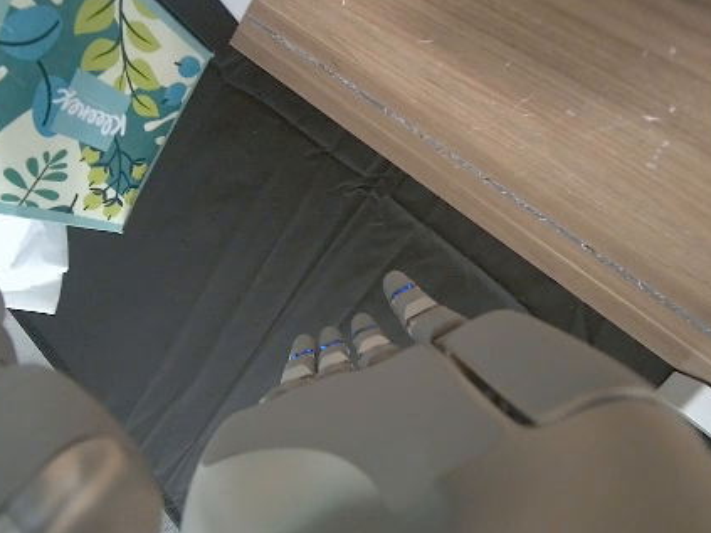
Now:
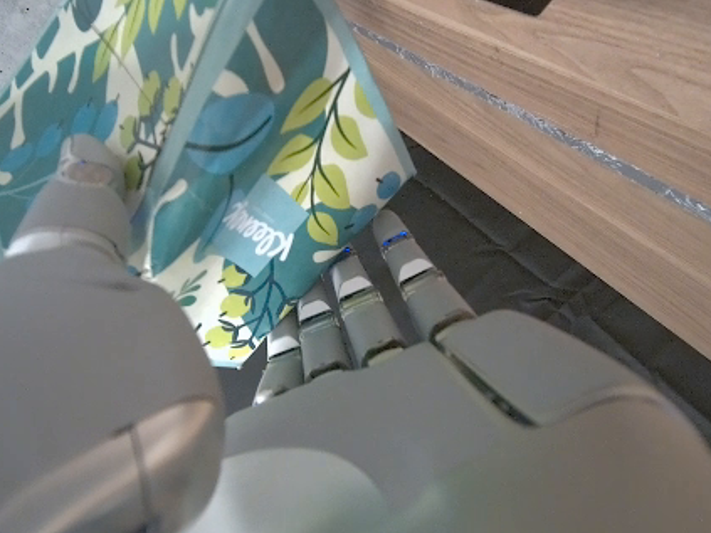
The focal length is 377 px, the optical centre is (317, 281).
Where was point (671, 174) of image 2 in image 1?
[381, 99]
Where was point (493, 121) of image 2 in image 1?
[284, 49]
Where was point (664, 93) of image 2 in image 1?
[352, 52]
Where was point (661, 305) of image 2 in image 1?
[424, 179]
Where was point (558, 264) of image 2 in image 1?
[366, 157]
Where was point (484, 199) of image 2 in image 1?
[308, 106]
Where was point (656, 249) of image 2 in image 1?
[402, 144]
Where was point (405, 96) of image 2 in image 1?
hidden
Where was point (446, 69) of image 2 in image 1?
hidden
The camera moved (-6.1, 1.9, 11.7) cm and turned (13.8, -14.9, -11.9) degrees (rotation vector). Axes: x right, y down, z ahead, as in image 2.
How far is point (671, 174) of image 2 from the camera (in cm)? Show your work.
In image 1: (381, 99)
Lens distortion: small, but non-square pixels can throw off triangulation
Depth ~ 27.2 cm
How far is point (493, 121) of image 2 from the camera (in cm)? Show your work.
In image 1: (284, 49)
Lens distortion: small, but non-square pixels can throw off triangulation
Depth ~ 42.8 cm
